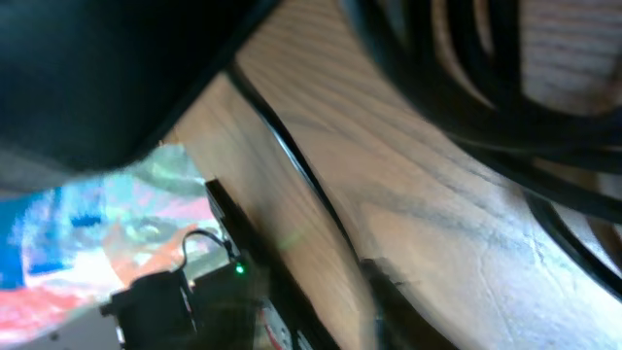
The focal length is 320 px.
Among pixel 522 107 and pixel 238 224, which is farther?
pixel 238 224

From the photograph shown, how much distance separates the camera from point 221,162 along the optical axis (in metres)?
0.450

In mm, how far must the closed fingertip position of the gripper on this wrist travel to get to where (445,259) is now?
66

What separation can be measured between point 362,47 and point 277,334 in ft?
0.934

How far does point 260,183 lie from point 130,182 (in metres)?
0.681

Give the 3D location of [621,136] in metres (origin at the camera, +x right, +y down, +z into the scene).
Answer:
(0.067, -0.008, 0.067)

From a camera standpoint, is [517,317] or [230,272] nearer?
[517,317]

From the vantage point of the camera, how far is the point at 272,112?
23.3cm

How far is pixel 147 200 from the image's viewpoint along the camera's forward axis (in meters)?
0.880

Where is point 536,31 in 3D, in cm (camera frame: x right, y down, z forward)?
(5.6, -3.5, 7.7)

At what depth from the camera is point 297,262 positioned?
0.969ft

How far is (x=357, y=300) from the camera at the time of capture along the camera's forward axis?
21.3 centimetres

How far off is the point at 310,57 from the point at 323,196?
8.7cm

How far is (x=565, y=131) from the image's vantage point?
0.245 feet

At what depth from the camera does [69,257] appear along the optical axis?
0.834 m

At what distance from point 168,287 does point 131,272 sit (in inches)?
27.71

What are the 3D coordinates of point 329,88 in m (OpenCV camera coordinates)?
(0.011, -0.043, 0.160)

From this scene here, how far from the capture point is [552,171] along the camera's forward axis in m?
0.081

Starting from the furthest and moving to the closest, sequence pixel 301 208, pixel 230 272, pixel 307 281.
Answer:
pixel 230 272 → pixel 307 281 → pixel 301 208

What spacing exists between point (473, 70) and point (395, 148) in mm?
49

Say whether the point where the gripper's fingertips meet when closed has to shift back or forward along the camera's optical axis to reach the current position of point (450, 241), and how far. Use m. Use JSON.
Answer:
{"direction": "forward", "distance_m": 0.029}

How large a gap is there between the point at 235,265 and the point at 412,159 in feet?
1.018

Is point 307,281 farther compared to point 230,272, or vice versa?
point 230,272

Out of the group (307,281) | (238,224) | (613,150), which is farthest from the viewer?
(238,224)

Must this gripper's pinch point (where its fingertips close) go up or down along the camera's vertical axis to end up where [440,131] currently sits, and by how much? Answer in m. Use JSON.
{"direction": "up", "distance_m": 0.050}

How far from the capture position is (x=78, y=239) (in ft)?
2.721

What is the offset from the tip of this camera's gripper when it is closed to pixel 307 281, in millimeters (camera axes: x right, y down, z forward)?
(0, 63, 193)
